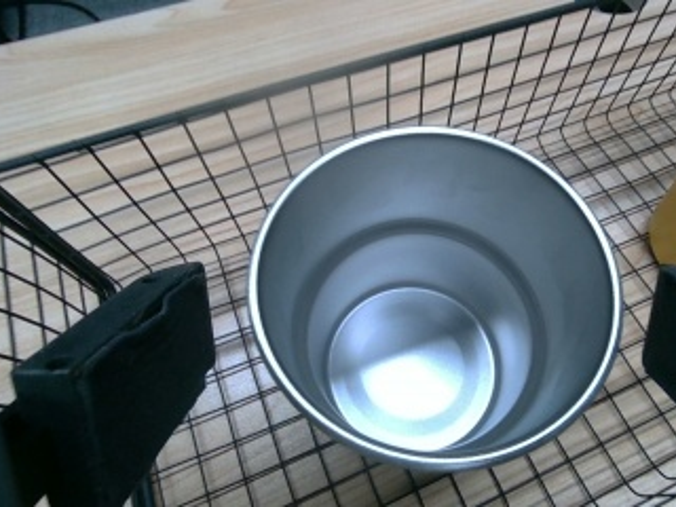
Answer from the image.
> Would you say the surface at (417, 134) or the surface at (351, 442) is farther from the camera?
The surface at (417, 134)
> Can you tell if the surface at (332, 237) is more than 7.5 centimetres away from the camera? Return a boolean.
True
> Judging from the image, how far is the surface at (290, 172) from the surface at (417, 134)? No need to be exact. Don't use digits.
Eleven centimetres
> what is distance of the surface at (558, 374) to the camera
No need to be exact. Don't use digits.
Eleven centimetres
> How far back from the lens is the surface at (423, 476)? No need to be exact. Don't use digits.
Fifteen centimetres
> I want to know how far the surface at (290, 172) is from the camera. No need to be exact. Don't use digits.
Twenty-one centimetres
